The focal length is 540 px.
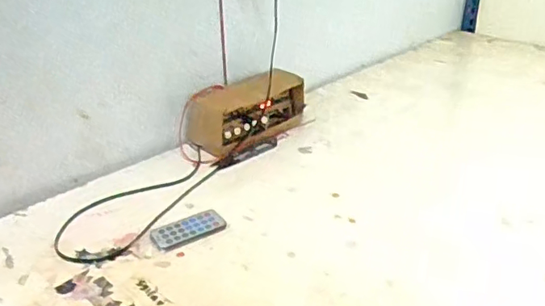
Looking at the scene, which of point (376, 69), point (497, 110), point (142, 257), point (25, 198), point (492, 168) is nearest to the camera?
point (142, 257)

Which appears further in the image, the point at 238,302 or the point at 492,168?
the point at 492,168

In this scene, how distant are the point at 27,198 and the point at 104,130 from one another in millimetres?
128

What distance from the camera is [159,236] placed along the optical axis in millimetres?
617

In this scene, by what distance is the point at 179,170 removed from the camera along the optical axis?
75.0cm

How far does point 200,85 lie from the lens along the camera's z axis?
802 millimetres

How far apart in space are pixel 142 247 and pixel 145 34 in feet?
0.951

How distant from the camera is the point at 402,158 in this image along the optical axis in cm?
78.2

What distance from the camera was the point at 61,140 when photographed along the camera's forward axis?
27.24 inches

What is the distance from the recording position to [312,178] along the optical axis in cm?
72.8

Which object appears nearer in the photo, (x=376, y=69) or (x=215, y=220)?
(x=215, y=220)

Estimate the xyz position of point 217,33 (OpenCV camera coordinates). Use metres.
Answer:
(-0.081, -0.177, 0.804)

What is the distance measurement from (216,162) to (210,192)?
76 millimetres

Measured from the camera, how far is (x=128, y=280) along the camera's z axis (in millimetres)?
566

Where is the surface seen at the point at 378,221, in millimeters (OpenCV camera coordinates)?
(129, 84, 660)

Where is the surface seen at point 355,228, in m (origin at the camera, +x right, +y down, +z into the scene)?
(0.099, 0.090, 0.643)

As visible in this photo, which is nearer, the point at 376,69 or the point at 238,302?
the point at 238,302

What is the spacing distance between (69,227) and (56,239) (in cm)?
2.5

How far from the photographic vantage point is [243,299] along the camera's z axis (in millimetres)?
537

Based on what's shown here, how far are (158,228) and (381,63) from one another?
64.3 cm

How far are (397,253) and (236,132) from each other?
301 millimetres

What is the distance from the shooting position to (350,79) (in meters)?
1.017

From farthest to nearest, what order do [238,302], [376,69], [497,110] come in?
[376,69] → [497,110] → [238,302]
